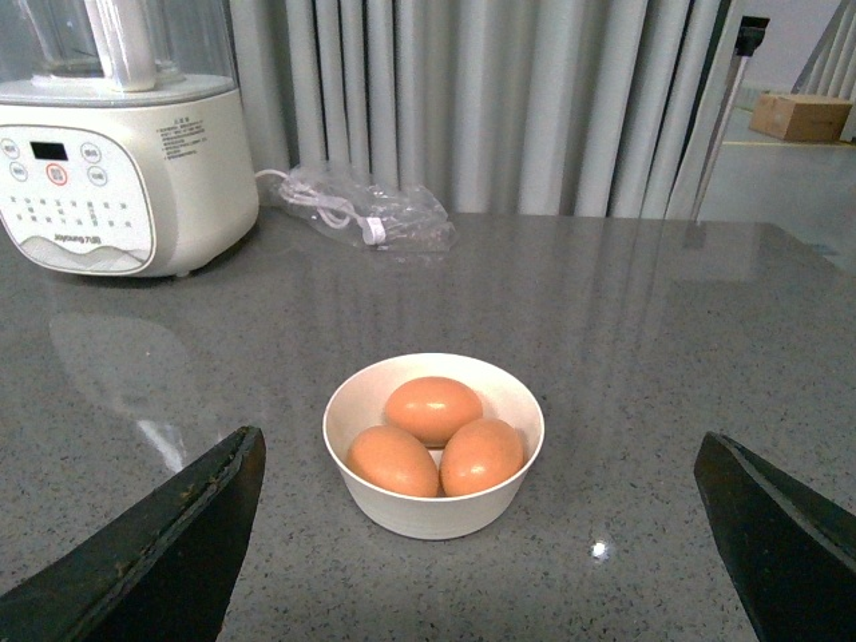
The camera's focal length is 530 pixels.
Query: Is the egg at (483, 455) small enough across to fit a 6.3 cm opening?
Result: Yes.
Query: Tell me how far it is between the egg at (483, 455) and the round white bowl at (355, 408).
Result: Approximately 8.9 cm.
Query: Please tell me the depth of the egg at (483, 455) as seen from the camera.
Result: Approximately 26.6 cm.
